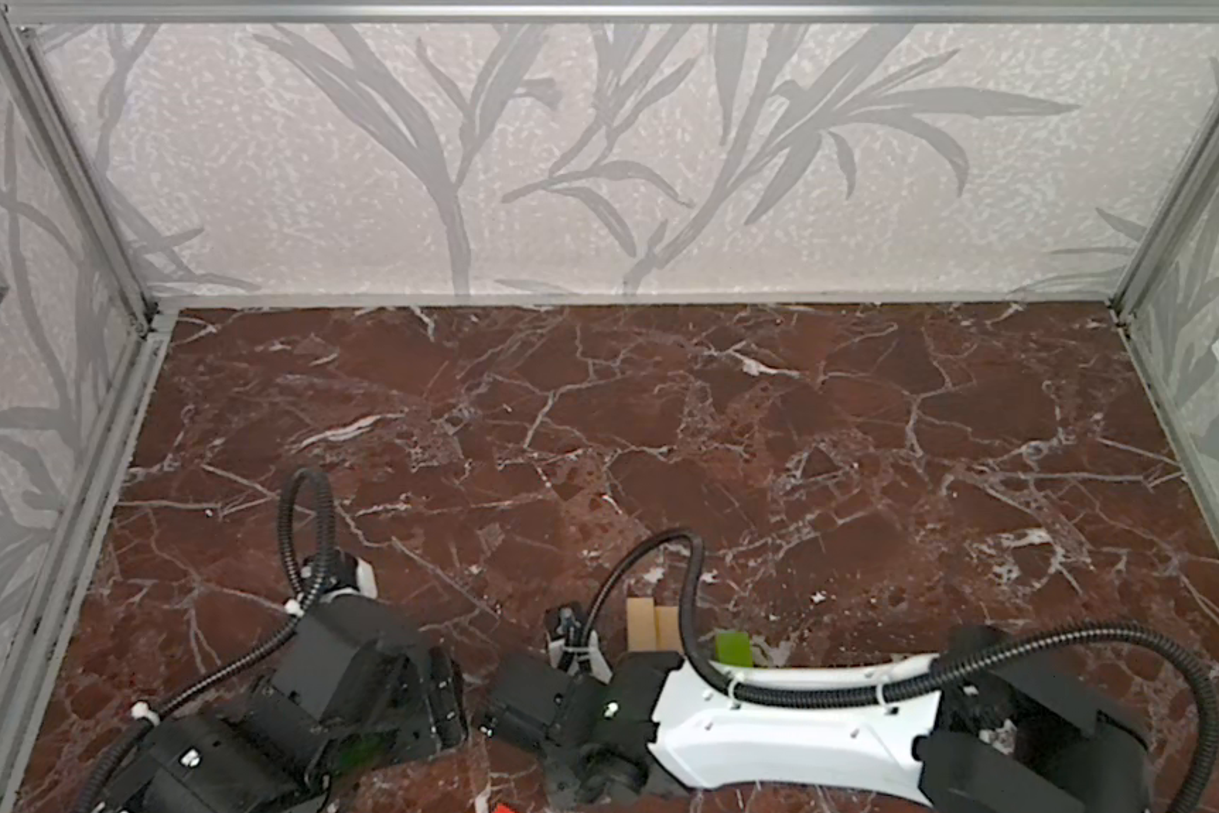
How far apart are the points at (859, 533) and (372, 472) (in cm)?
50.3
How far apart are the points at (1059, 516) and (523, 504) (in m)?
0.544
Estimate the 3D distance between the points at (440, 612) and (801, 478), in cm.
39.4
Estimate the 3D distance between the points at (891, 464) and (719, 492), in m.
0.188
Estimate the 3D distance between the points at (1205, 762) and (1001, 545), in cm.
54.4
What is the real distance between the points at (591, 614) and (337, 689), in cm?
28.2
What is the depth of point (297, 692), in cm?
57.0
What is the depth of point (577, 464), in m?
1.097
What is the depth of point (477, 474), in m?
1.089
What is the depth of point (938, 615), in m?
0.982
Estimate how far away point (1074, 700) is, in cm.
51.2
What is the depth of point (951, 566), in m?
1.023
